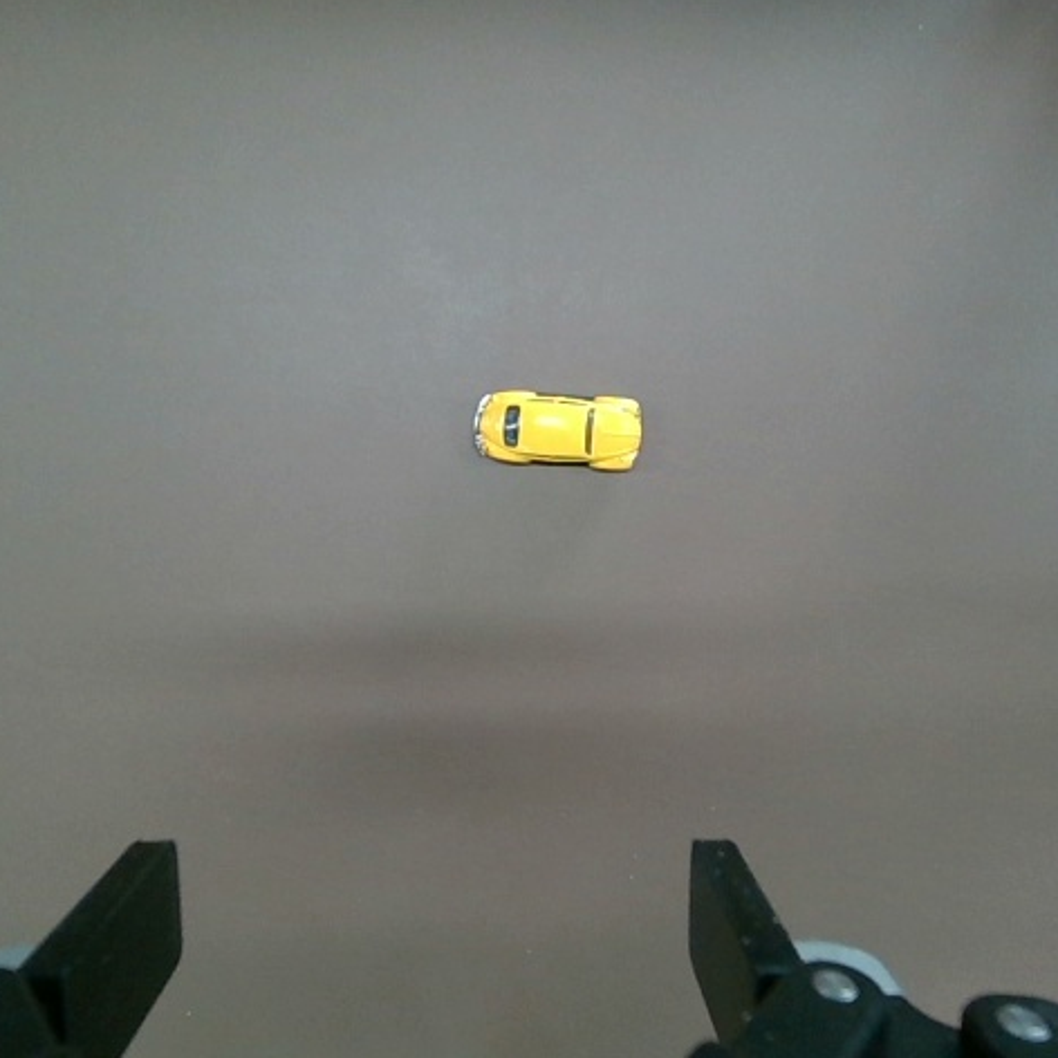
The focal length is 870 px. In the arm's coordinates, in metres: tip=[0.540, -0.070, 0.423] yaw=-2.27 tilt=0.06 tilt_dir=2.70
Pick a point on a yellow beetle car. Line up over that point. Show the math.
Yellow beetle car: at (518, 429)
Where the gripper would land: (469, 531)
Error right in the picture ≈ 0.033 m
Error up in the picture ≈ 0.070 m
Picture right, in the arm's axes = (cos(yaw), sin(yaw)) = (cos(-2.27), sin(-2.27)) = (-0.644, -0.765)
Picture up, in the arm's axes = (-sin(yaw), cos(yaw)) = (0.765, -0.644)
Move = error right * picture right + error up * picture up = 0.033 * (-0.644, -0.765) + 0.070 * (0.765, -0.644) = (0.032, -0.070) m
Goal = tip + move = (0.540, -0.070) + (0.032, -0.070) = (0.572, -0.140) m
Distance to move = sqrt(0.032^2 + (-0.070)^2) = 0.077 m
Lined up before moving (within 0.02 m)? 0.077 >= 0.02, so no
